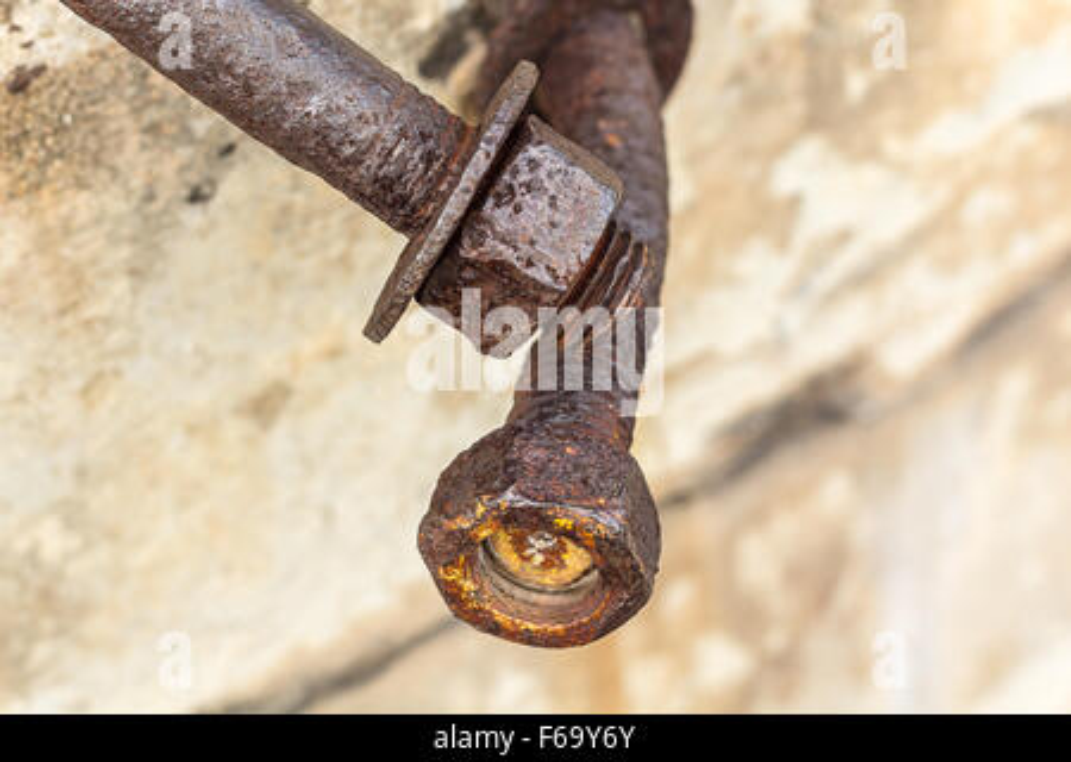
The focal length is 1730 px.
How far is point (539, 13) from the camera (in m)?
0.347
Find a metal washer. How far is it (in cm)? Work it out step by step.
Location: (455, 203)
Edges: (372, 339), (534, 65)
Span in the image = sqrt((534 - 372)**2 + (339 - 65)**2) = 318 px
Actual span ~ 4.9 cm
Depth = focal length * actual span / span in the image = 1730 * 4.9 / 318 = 26.7 cm
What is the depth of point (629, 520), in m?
0.271
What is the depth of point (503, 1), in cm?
34.5
